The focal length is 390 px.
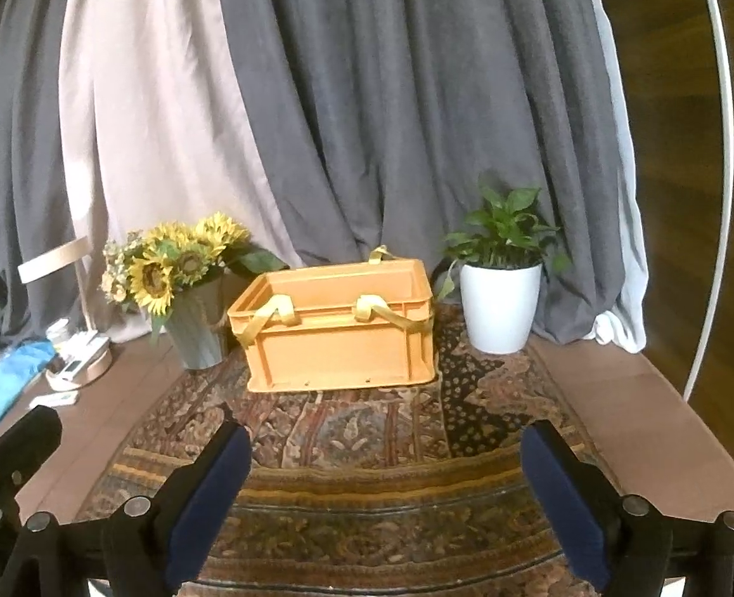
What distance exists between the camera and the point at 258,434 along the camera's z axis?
1.645 ft

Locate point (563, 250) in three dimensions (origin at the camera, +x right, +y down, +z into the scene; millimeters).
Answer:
(345, -88, 626)

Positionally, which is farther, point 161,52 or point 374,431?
point 161,52

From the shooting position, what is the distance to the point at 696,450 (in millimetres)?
342

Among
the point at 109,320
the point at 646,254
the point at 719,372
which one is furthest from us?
the point at 109,320

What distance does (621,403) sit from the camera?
462 millimetres

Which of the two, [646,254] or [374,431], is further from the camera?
[646,254]

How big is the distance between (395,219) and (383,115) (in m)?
0.191

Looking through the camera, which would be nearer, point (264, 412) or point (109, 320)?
point (264, 412)

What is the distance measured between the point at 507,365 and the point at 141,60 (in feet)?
3.043

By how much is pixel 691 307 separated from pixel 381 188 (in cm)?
58.6

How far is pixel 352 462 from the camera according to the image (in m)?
0.440

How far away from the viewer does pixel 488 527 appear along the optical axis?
326 millimetres

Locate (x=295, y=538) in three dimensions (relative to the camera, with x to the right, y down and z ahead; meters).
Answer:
(-0.076, 0.242, 0.340)

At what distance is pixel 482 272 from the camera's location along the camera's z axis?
22.81 inches

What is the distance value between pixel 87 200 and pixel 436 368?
2.790ft

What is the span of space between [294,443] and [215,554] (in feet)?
0.617

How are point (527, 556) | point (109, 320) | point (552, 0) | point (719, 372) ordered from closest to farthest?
point (527, 556) → point (719, 372) → point (552, 0) → point (109, 320)

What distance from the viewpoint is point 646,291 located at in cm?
54.8

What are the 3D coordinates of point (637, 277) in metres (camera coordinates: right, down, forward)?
(0.463, -0.041, 0.554)

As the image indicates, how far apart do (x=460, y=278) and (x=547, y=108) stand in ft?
1.040

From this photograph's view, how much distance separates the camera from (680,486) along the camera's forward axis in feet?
0.992

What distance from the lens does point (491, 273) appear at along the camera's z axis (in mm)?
572
